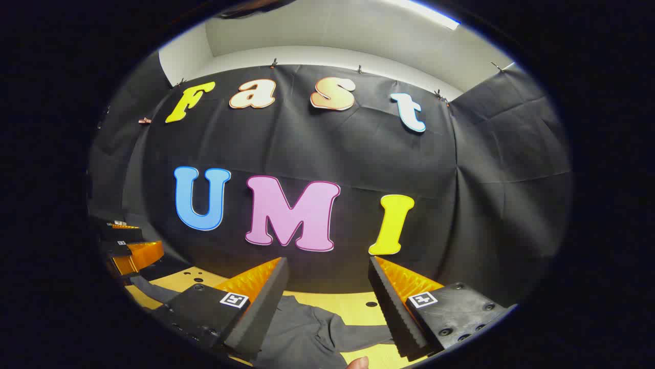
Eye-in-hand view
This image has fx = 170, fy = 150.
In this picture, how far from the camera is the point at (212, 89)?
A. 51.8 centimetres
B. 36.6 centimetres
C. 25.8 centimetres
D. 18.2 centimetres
A
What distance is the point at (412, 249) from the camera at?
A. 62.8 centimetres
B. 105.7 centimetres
A
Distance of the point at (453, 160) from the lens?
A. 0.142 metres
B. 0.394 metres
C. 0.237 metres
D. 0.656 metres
D
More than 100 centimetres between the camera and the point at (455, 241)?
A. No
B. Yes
A
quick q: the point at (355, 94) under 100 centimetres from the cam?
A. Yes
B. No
A
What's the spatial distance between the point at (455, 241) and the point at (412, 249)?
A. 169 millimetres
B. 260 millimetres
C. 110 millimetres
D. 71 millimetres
B
